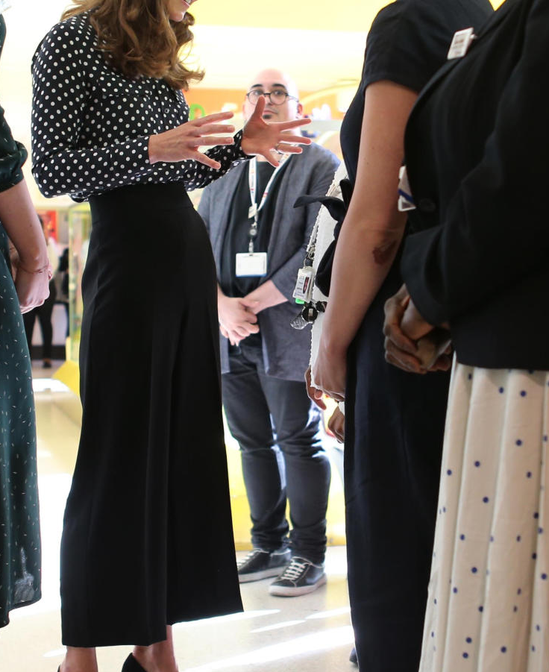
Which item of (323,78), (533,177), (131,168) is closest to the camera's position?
(533,177)

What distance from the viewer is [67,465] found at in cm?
654

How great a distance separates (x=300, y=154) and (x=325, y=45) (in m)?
5.86

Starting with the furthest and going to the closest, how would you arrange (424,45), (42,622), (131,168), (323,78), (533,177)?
(323,78) > (42,622) > (131,168) > (424,45) > (533,177)

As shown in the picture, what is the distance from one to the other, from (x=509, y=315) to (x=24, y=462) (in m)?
0.95

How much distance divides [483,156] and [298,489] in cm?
270

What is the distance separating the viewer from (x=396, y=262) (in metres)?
1.65

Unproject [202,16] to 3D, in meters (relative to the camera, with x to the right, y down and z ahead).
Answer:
(-0.58, -2.56, 8.29)

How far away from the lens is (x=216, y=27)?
851 centimetres

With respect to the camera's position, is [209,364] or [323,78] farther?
[323,78]

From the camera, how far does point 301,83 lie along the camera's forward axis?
11.3 metres

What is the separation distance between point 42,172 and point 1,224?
0.49 meters

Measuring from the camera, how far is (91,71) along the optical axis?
2237mm

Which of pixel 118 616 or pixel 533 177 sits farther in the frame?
pixel 118 616

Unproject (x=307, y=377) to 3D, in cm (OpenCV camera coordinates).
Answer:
(7, 9, 223)

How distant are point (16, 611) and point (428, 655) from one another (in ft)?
7.83

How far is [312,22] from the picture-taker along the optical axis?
28.5 ft

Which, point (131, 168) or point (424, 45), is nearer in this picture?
point (424, 45)

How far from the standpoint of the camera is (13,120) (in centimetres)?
1355

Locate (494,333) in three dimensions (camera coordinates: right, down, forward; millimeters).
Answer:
(249, -3, 1190)

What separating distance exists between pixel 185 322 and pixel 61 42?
664 mm

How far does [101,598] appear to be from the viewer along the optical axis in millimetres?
2266

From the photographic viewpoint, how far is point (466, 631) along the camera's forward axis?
1.20 m
